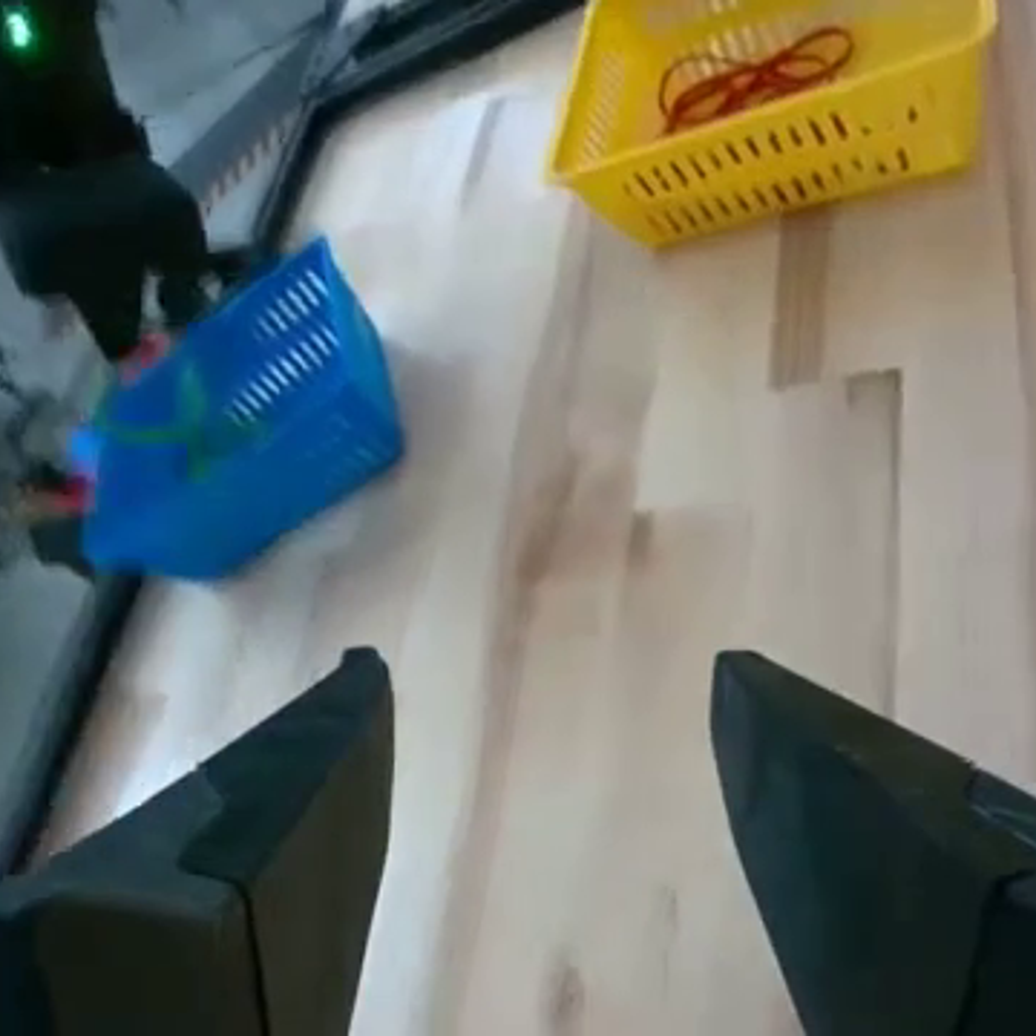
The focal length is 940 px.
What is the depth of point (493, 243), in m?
0.447
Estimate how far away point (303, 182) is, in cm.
59.4
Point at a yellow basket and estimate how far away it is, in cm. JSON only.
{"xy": [882, 128], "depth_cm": 29.6}
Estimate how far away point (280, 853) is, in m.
0.063
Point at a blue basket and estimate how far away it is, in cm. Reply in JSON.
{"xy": [223, 470], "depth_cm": 37.9}
